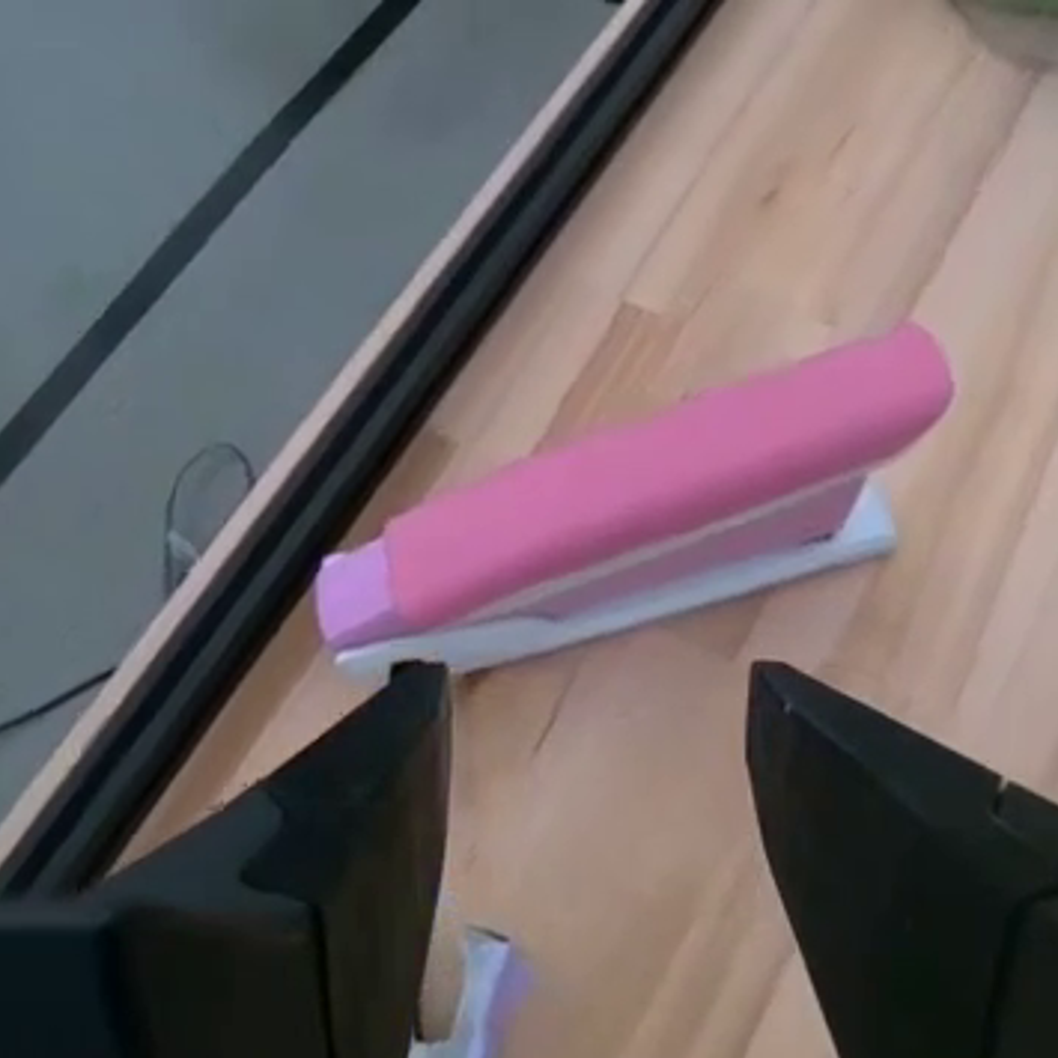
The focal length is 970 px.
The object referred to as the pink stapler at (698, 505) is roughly 163 mm long.
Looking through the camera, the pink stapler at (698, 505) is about 235 mm away.
